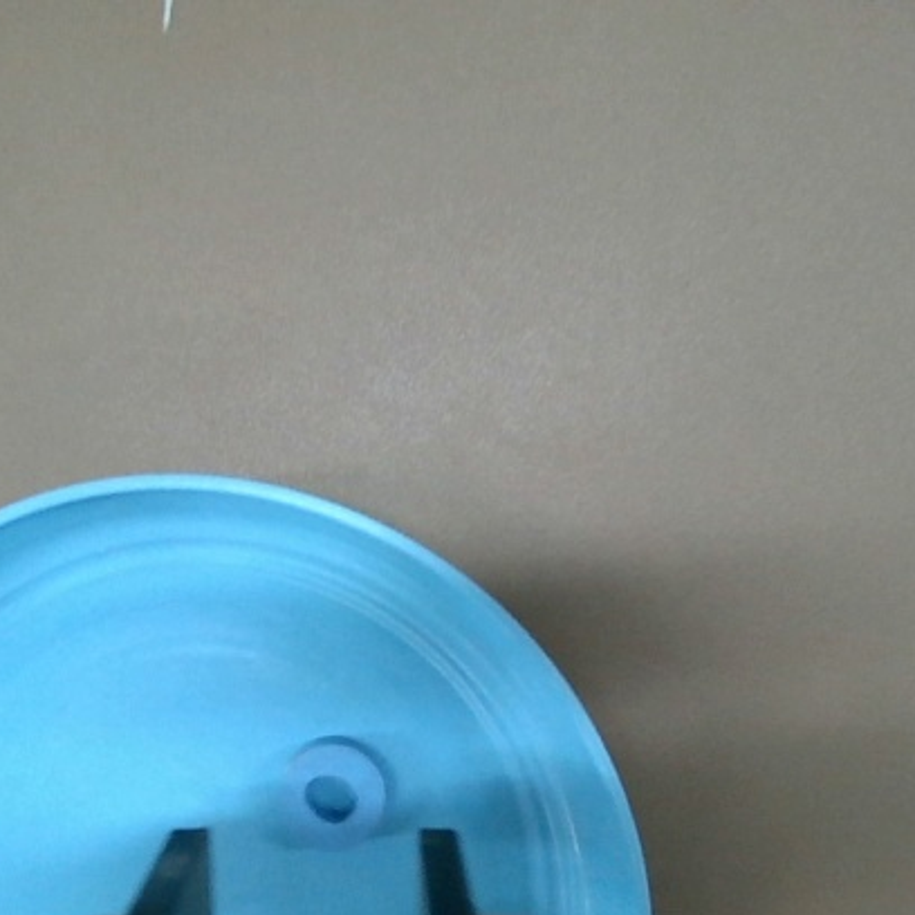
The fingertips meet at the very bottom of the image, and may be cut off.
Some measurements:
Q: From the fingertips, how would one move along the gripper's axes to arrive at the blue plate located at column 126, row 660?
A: Left by 1.8 inches / up by 1.3 inches / forward by 1.6 inches
